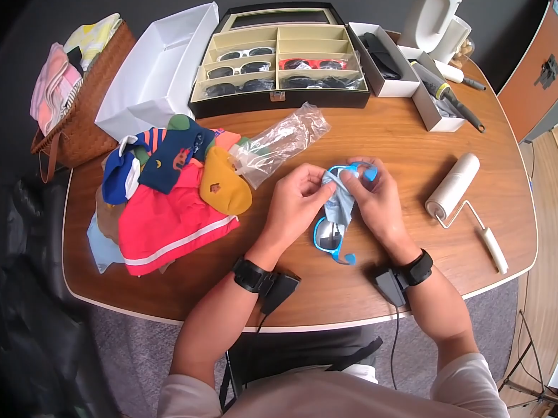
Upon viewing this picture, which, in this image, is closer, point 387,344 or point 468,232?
point 468,232

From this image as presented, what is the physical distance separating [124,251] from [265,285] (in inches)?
8.58

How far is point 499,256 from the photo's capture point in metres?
0.265

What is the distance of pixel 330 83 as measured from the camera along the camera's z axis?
36.1 cm

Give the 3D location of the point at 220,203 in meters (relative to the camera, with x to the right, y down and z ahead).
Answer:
(-0.092, -0.009, 0.336)

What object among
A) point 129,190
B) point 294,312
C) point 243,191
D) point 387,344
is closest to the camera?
point 129,190

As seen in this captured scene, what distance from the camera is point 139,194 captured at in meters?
0.268

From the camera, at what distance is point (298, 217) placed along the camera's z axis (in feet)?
0.916

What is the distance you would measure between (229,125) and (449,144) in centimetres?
46.9

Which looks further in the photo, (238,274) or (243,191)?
(243,191)

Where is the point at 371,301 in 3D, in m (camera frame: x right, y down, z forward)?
(0.146, 0.149, 0.305)

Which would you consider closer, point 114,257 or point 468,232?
point 468,232

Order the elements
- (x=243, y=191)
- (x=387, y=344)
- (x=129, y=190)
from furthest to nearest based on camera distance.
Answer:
(x=387, y=344), (x=243, y=191), (x=129, y=190)

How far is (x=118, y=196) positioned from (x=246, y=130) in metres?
0.269

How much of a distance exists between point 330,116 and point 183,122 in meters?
0.264

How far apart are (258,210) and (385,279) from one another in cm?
22.2

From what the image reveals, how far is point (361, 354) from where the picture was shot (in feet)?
1.306

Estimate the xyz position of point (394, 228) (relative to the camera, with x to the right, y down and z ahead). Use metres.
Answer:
(0.152, 0.026, 0.262)

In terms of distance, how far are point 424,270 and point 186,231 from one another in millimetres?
376

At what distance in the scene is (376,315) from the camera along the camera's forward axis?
298 millimetres

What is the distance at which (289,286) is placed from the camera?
0.289 metres

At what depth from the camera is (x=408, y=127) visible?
0.369 meters

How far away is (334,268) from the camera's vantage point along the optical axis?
322mm
